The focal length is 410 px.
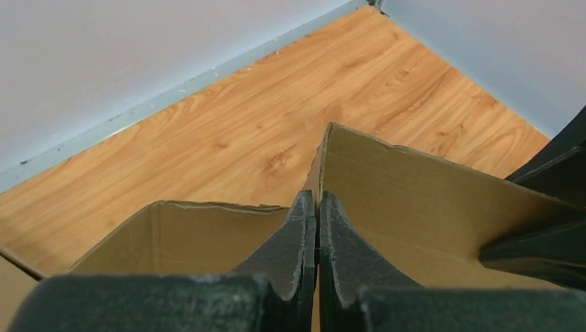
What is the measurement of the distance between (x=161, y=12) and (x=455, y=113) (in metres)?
0.427

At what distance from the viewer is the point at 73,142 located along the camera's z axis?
490 millimetres

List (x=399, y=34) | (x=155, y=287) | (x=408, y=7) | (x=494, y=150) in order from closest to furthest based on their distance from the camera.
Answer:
1. (x=155, y=287)
2. (x=494, y=150)
3. (x=399, y=34)
4. (x=408, y=7)

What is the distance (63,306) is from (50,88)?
1.538ft

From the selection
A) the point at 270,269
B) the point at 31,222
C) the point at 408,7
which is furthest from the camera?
the point at 408,7

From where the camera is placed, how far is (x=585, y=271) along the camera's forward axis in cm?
15.2

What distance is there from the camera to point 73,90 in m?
0.453

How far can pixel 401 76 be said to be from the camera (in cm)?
62.4

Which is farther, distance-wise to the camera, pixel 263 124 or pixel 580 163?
pixel 263 124

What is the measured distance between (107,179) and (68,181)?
0.038m

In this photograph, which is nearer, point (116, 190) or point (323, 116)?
point (116, 190)

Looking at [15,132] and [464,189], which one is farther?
[15,132]

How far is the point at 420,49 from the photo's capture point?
668mm

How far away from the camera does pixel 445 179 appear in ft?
0.538

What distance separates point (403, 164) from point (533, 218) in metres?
0.064

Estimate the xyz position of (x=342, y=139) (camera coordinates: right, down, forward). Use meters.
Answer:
(0.020, -0.011, 0.159)

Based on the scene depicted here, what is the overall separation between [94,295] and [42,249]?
444 mm

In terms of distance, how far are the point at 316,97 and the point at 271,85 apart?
0.065m

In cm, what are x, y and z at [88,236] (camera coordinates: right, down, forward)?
(-20.4, 7.1, 42.3)

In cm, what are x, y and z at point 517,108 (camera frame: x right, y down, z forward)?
(39.3, -10.1, 67.8)

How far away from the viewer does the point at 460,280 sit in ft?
0.643

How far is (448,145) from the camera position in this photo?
0.558 m

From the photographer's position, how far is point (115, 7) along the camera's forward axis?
16.48 inches
